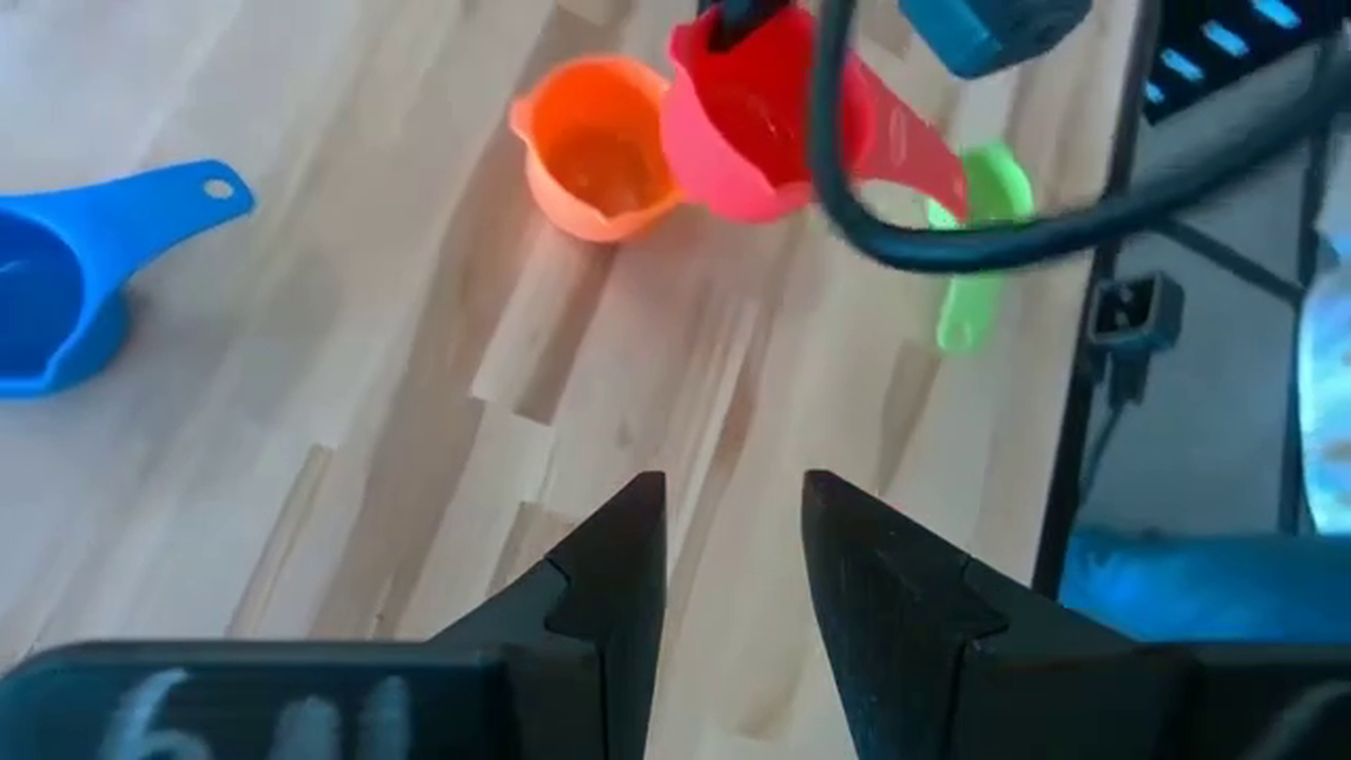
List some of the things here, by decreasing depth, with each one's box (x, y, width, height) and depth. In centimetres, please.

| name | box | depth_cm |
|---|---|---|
| green measuring spoon | [927, 141, 107, 212] | 44.1 |
| orange measuring cup | [509, 57, 173, 186] | 38.2 |
| blue measuring cup | [0, 160, 253, 237] | 29.4 |
| orange measuring cup | [661, 6, 306, 216] | 27.3 |

